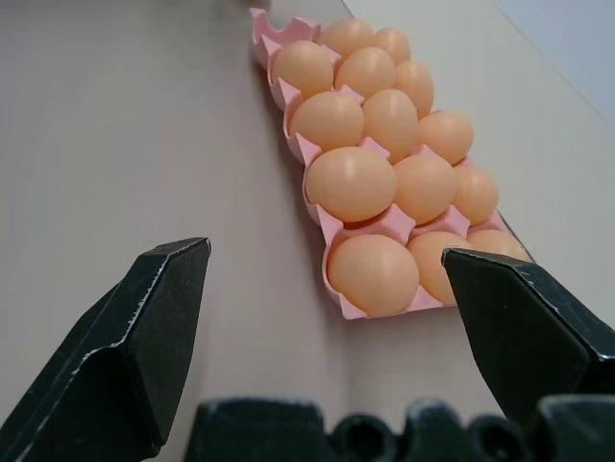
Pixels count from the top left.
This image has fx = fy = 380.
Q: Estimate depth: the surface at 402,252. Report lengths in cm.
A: 17.9 centimeters
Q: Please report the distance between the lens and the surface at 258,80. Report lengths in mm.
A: 283 millimeters
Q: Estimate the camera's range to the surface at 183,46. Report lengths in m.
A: 0.268 meters
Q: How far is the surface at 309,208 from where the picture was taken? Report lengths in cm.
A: 19.9 centimeters
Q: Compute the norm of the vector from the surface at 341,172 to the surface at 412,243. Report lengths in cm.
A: 5.6 centimeters
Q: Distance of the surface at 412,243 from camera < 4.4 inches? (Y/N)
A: N
